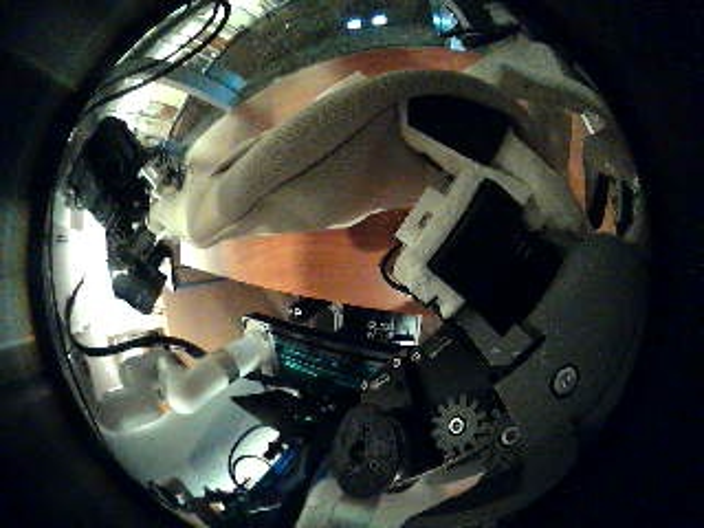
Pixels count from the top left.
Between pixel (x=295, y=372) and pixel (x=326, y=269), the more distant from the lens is pixel (x=295, y=372).
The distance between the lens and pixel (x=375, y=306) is 0.268 m.
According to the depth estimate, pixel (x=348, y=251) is 0.278 m from the camera.
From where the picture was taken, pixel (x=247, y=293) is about 1.455 m away.
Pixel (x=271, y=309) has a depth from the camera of 1.347 m.
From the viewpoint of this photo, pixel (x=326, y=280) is 0.296 m away.
